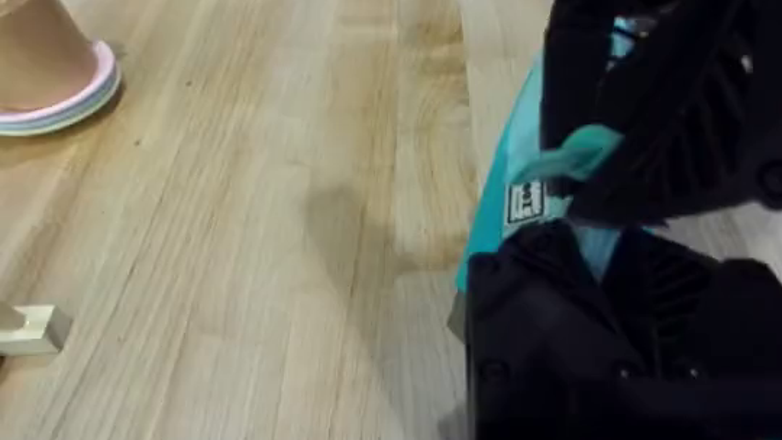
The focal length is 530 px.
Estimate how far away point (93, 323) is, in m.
0.233
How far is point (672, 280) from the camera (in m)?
0.127
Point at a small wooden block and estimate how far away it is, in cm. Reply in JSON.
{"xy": [29, 330], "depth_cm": 21.5}
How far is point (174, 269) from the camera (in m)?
0.252
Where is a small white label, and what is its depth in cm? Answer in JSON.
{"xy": [524, 203], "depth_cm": 18.2}
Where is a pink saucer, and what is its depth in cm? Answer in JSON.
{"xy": [104, 70], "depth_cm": 30.6}
